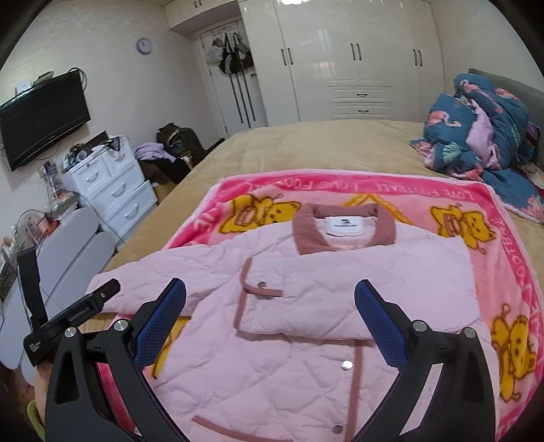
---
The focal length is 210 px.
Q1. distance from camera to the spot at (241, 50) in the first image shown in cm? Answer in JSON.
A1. {"value_cm": 222.0}

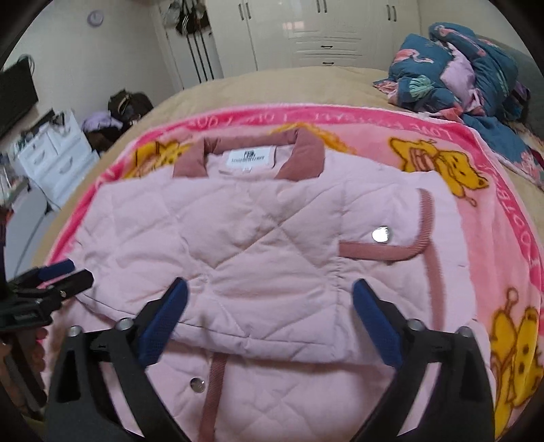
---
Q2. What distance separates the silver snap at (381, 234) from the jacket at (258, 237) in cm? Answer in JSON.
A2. {"value_cm": 9.3}

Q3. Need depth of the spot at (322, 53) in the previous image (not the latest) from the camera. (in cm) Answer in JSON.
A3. {"value_cm": 171.4}

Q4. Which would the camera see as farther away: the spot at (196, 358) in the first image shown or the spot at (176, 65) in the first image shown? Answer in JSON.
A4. {"value": "spot at (176, 65) in the first image shown"}

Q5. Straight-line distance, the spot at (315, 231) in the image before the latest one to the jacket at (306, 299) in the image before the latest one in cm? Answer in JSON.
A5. {"value_cm": 17.2}

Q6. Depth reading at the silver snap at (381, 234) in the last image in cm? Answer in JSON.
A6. {"value_cm": 13.8}

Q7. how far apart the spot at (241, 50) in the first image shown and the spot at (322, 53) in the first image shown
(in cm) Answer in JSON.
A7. {"value_cm": 125.7}

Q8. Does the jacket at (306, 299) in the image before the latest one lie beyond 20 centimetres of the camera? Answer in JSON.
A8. {"value": true}

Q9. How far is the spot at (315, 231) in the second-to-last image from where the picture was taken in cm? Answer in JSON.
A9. {"value_cm": 43.7}

